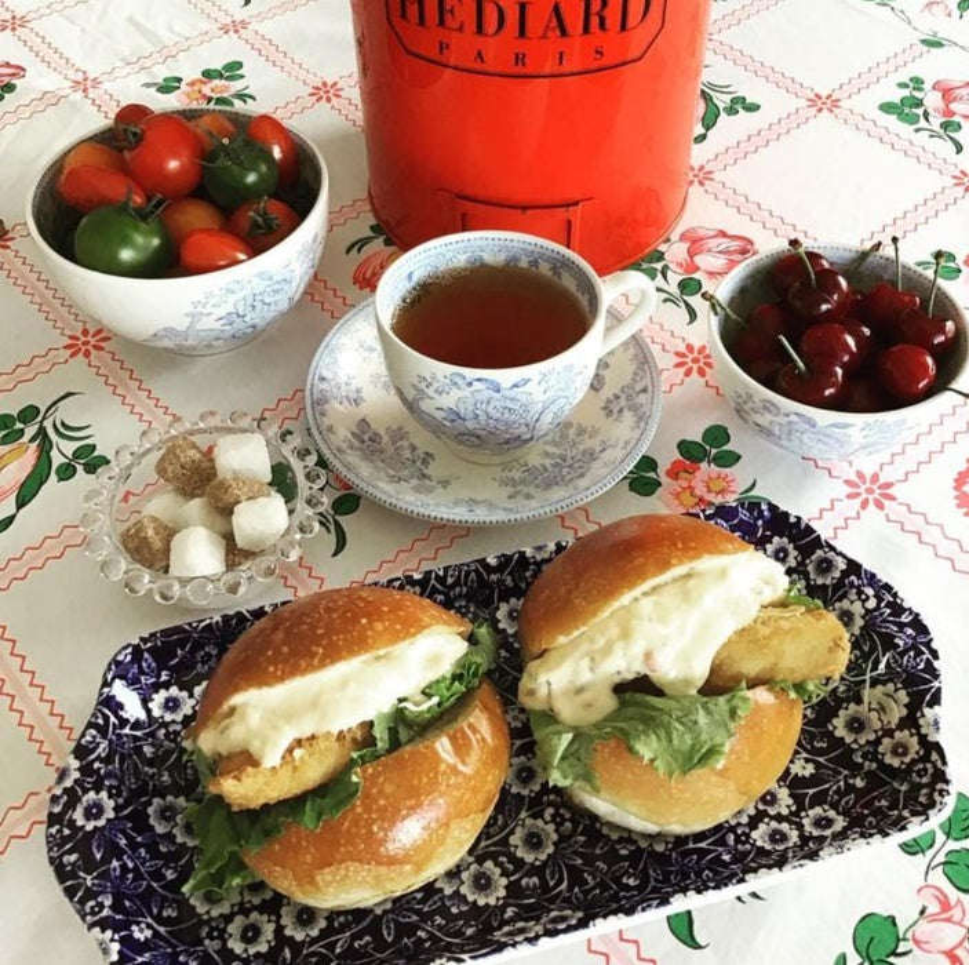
the white ceramic bowl with blue pattern at (189, 295) grip opening (centimeters):
11.3
real length of the green tomato at (123, 243) (centimeters):
4.3
the red cherry tomato at (98, 188) length estimate (centimeters):
3.7
the blue and white saucer_width (centimeters):
14.0
the bowl of cherry tomato at (184, 225) est. width (centimeters):
12.8
object width the blue and white teacup (centimeters):
8.8
